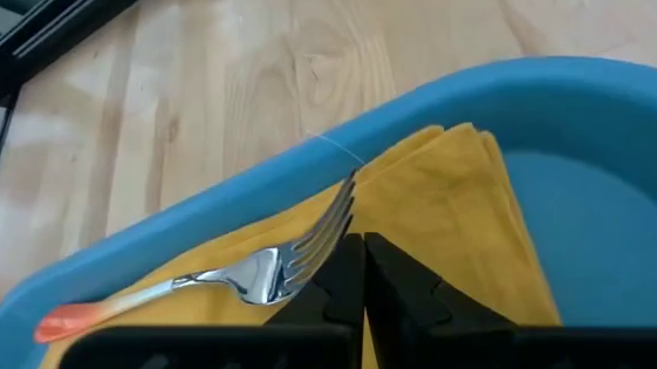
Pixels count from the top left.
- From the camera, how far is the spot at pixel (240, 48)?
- Around 21.6 centimeters.
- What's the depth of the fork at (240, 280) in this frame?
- Around 14.5 centimeters.
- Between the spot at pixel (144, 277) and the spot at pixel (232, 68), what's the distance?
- Around 12.0 centimeters.
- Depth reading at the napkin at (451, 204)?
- Around 11.9 centimeters.
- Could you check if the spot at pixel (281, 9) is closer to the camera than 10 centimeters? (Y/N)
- N.
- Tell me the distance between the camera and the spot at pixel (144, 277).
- Around 17.6 centimeters.
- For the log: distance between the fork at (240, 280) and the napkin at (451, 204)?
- Around 8.3 centimeters.
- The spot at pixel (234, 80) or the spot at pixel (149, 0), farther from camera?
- The spot at pixel (149, 0).
